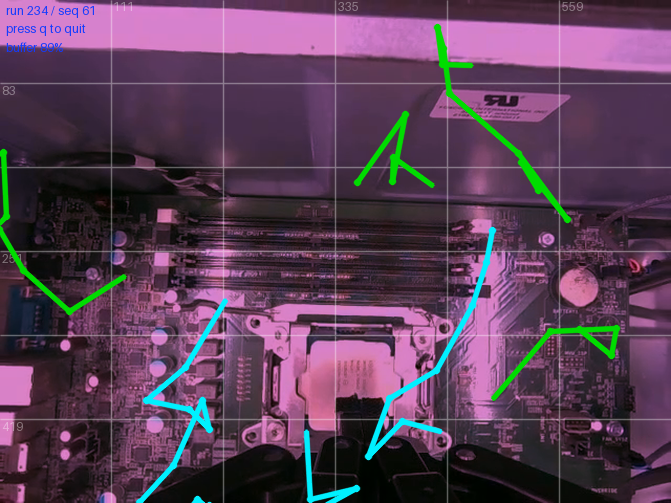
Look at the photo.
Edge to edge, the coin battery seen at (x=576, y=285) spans 23 millimeters.
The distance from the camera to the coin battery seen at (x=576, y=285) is 207 millimeters.
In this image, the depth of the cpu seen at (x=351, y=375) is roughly 200 millimeters.
